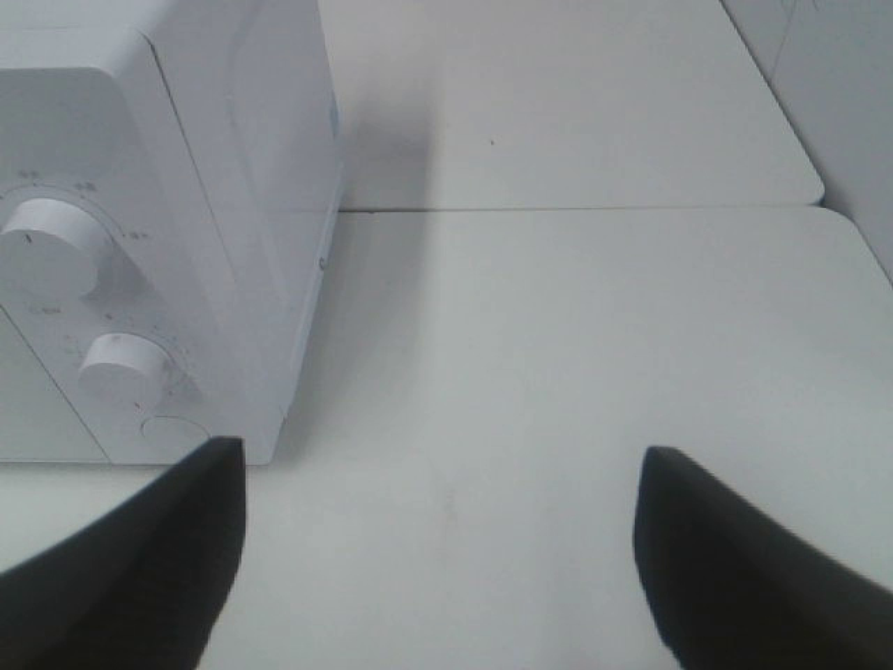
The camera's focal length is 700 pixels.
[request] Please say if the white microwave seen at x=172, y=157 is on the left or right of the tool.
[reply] Relative to the gripper, the white microwave seen at x=172, y=157 is on the left.
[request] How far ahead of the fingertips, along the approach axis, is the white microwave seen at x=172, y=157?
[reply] The approach depth from the fingertips to the white microwave seen at x=172, y=157 is about 0.180 meters.
